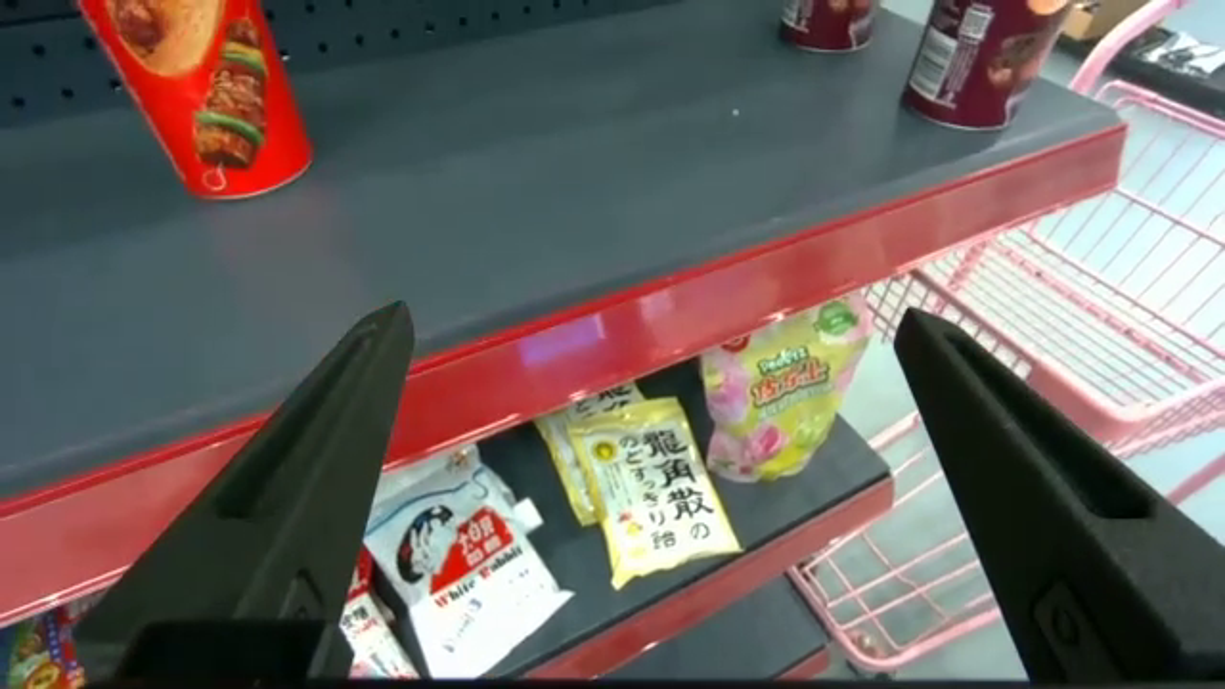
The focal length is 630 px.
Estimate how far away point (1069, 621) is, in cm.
8.0
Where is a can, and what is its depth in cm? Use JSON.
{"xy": [188, 46], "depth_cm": 26.7}
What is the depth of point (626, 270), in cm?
27.0
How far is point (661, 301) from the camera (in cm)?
27.6
